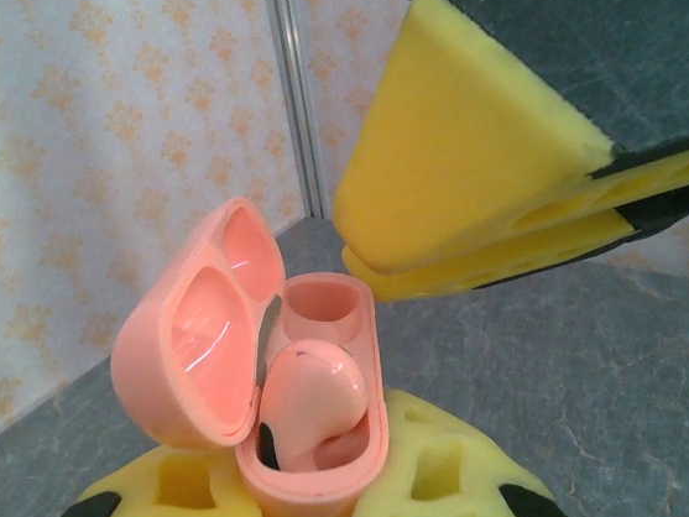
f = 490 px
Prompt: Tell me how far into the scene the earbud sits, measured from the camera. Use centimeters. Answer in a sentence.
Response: The depth of the earbud is 6.6 cm.

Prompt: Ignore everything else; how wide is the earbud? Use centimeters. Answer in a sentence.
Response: Measured across, the earbud comes to 1.6 cm.

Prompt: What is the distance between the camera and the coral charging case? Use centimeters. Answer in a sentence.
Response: In camera coordinates, the coral charging case has a depth of 8.0 cm.

